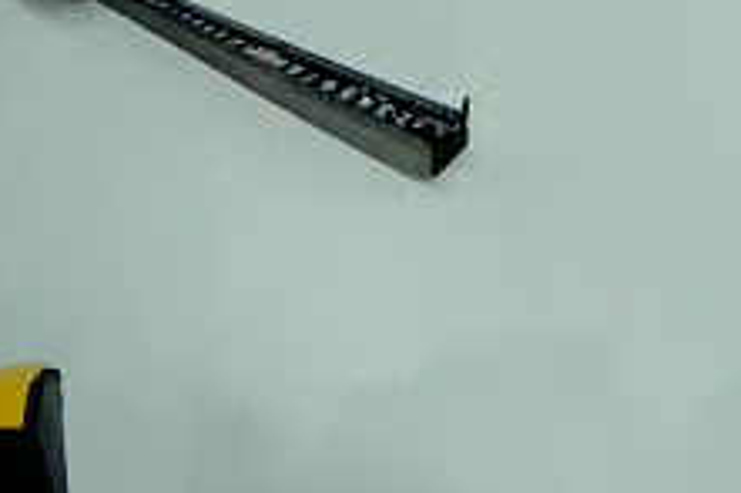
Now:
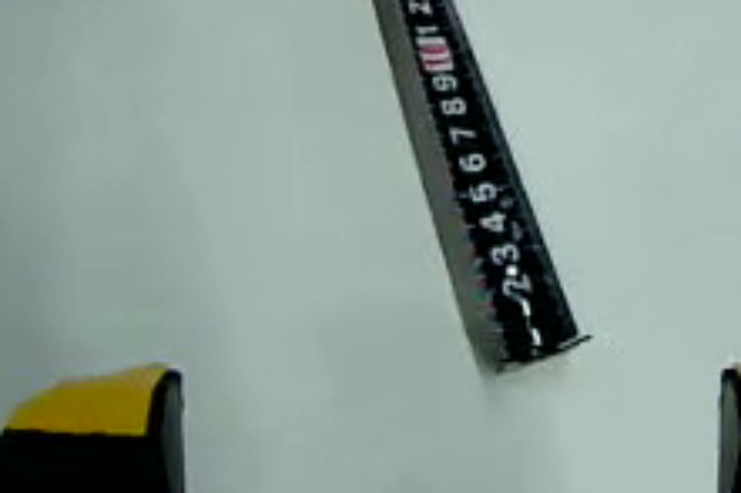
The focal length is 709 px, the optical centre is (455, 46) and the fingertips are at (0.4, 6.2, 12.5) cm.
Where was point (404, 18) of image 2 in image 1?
[245, 61]
